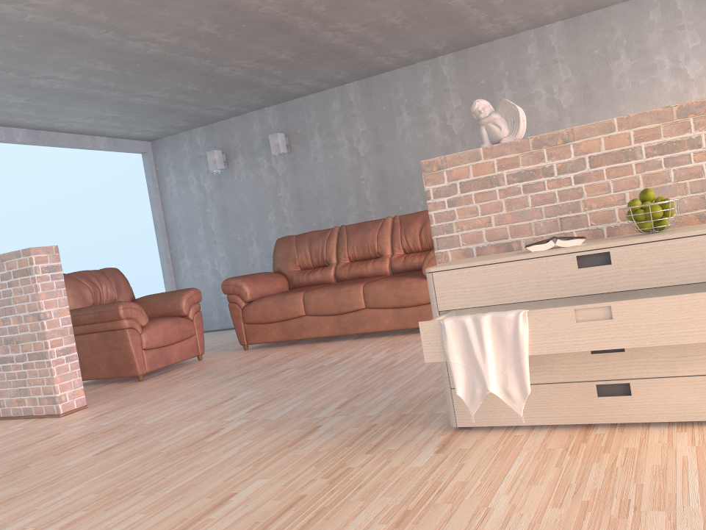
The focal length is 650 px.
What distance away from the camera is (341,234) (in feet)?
19.9

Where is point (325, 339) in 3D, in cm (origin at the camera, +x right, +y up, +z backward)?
(-24, -64, -557)

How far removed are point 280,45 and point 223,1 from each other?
110cm

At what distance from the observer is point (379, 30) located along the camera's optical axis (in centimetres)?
539

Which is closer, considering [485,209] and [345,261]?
[485,209]

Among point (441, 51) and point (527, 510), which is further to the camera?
point (441, 51)

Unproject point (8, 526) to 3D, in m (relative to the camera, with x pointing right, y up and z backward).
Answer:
(-1.15, -0.87, -2.18)

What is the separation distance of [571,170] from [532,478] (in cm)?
126

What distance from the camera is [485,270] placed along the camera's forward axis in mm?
2287

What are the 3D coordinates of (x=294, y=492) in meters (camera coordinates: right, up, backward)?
(-0.18, -0.72, -2.06)

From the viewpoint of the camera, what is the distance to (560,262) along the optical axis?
2.17 m

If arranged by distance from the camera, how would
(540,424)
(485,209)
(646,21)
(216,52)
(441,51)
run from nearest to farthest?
(540,424) → (485,209) → (216,52) → (646,21) → (441,51)

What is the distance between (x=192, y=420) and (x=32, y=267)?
1.53 metres

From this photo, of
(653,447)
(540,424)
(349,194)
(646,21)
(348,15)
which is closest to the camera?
(653,447)

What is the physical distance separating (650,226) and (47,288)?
3.45 metres

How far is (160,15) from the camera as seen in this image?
4.37 metres

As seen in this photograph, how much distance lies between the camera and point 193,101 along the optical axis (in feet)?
21.8

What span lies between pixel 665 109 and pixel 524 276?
0.85m

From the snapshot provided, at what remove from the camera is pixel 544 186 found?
261 cm

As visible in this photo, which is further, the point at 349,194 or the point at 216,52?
the point at 349,194

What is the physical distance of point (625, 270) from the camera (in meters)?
2.08

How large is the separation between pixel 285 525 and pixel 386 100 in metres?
5.55

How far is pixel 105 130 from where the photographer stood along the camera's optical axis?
286 inches
